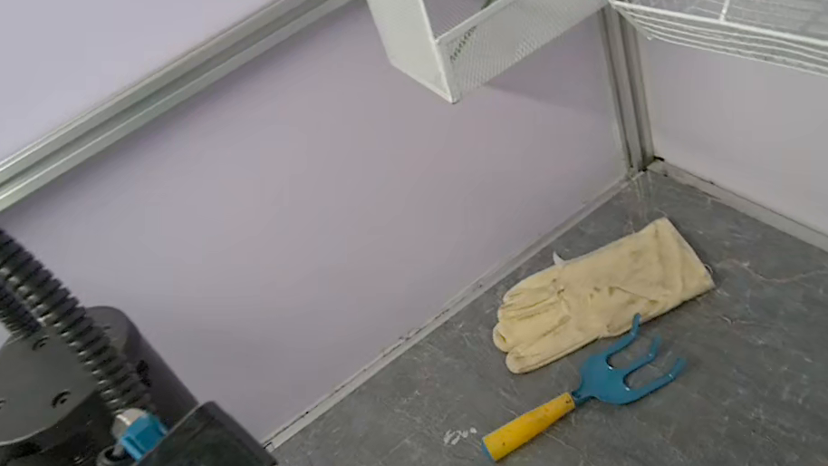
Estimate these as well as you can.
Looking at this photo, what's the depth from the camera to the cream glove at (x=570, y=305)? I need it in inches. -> The depth is 28.2 inches.
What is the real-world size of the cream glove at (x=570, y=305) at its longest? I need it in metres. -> Estimated 0.246 metres.
